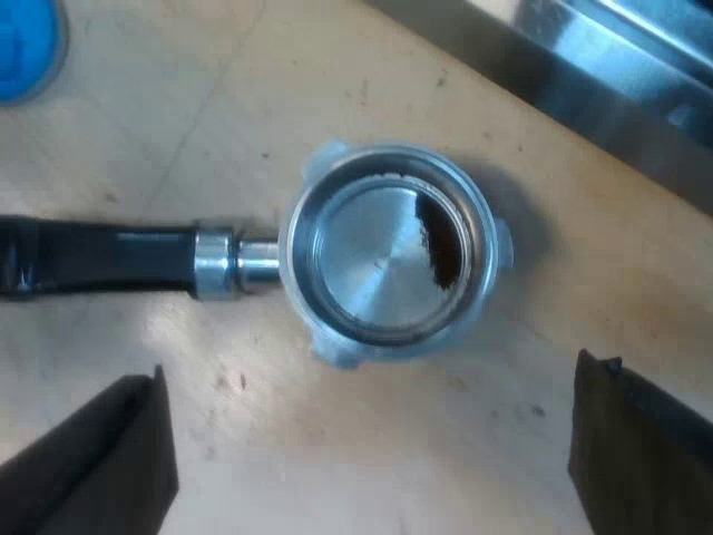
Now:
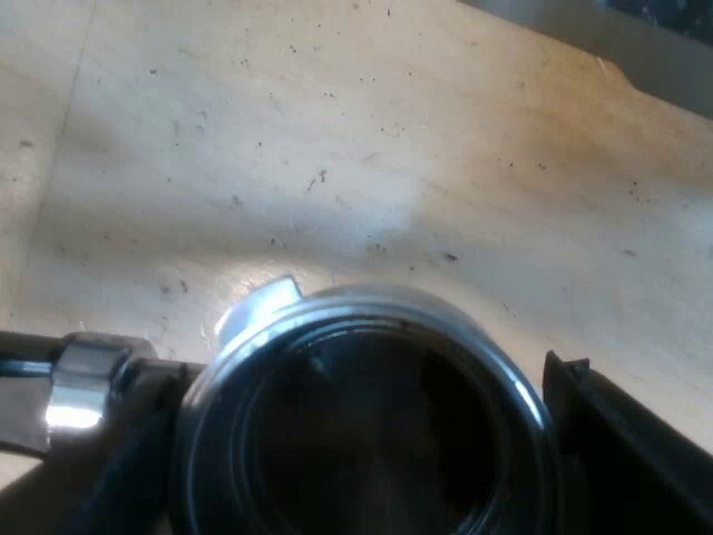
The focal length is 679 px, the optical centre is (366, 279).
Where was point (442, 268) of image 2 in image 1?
[528, 423]
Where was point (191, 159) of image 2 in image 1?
hidden
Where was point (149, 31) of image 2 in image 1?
[272, 117]
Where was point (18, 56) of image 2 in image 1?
[128, 109]
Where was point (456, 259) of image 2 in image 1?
[544, 414]
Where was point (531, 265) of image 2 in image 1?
hidden
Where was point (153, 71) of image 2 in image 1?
[264, 155]
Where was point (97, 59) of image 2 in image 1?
[211, 132]
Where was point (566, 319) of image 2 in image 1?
hidden
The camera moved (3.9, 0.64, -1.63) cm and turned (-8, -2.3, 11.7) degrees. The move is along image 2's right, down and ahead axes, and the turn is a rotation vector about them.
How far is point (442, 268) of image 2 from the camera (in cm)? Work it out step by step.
Match in image 1: (528, 423)
Lens distortion: small
Without the rotation = (528, 423) rotated by (8, 2.3, -11.7) degrees = (570, 290)
Disparity in x = 570 − 442 = 128 px
Pixels from centre = 570 − 366 = 204 px
Depth = (focal length × move right − pixels from centre × move ahead) / disparity = (679 × 3.9 − 204 × (-1.63)) / 128 = (2648.1 − (-332.52)) / 128 = 2980.62 / 128 = 23.3 cm
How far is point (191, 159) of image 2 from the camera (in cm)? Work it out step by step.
Match in image 1: hidden, so can't triangulate
Depth ≈ 24.3 cm
